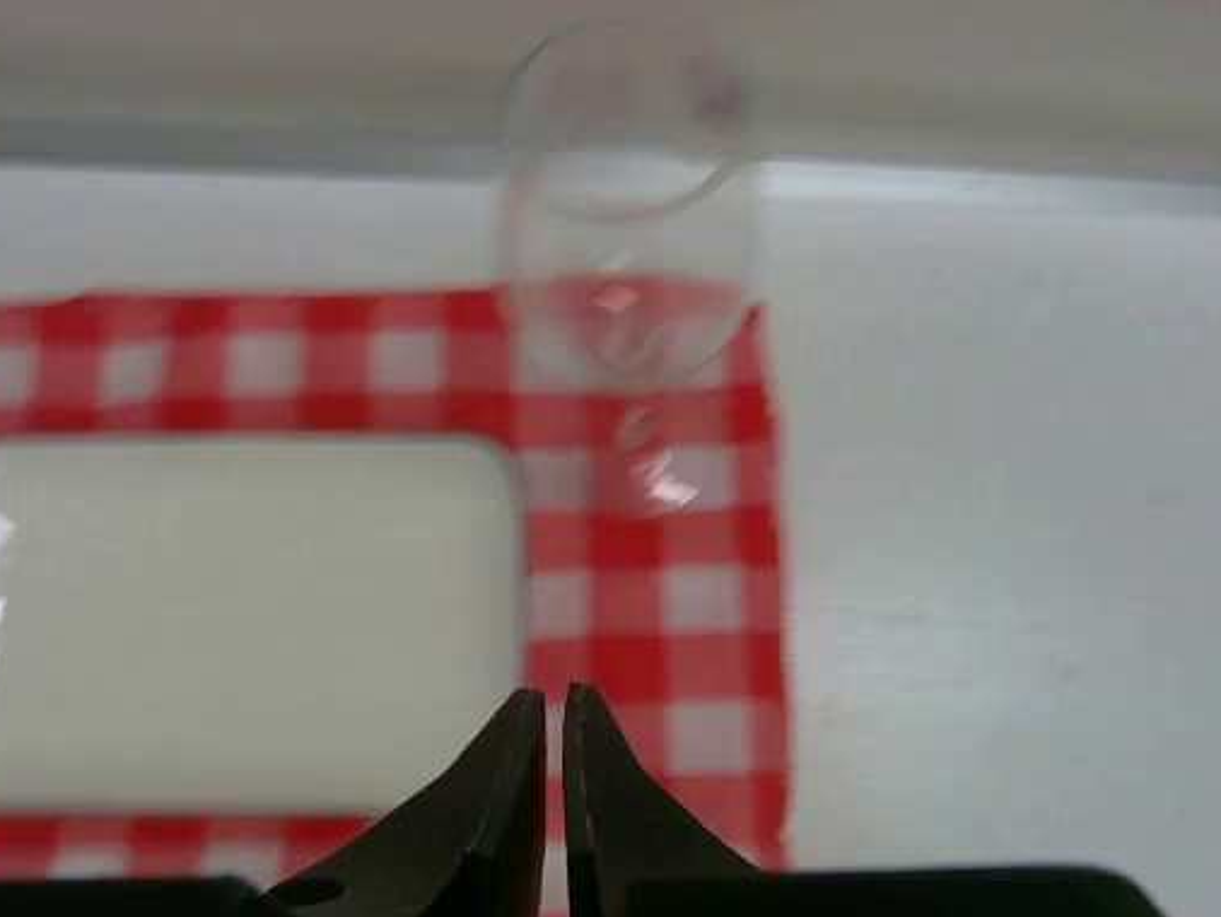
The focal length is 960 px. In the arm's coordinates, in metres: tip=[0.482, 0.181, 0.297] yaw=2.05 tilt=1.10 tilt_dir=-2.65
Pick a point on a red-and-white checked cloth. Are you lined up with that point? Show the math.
Red-and-white checked cloth: at (659, 611)
Spot straight below the gripper: (599, 771)
Offset right in the image ≈ 0.026 m
Offset up in the image ≈ 0.063 m
Image right, in the arm's axes = (cos(yaw), sin(yaw)) = (cos(2.05), sin(2.05)) = (-0.461, 0.887)
Image up, in the arm's axes = (-sin(yaw), cos(yaw)) = (-0.887, -0.461)
Move = offset right * image right + offset up * image up = 0.026 * (-0.461, 0.887) + 0.063 * (-0.887, -0.461) = (-0.068, -0.006) m
Target = tip + move = (0.482, 0.181) + (-0.068, -0.006) = (0.414, 0.175) m
Distance to move = sqrt((-0.068)^2 + (-0.006)^2) = 0.068 m
Lined up (within 0.02 m)? 0.068 >= 0.02, so no
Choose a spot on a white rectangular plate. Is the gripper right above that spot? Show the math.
White rectangular plate: at (208, 623)
Spot straight below the gripper: (599, 771)
Offset right in the image ≈ -0.164 m
Offset up in the image ≈ 0.062 m
Image right, in the arm's axes = (cos(yaw), sin(yaw)) = (cos(2.05), sin(2.05)) = (-0.461, 0.887)
Image up, in the arm's axes = (-sin(yaw), cos(yaw)) = (-0.887, -0.461)
Move = offset right * image right + offset up * image up = -0.164 * (-0.461, 0.887) + 0.062 * (-0.887, -0.461) = (0.021, -0.174) m
Target = tip + move = (0.482, 0.181) + (0.021, -0.174) = (0.503, 0.007) m
Distance to move = sqrt(0.021^2 + (-0.174)^2) = 0.175 m
Lined up (within 0.02 m)? 0.175 >= 0.02, so no
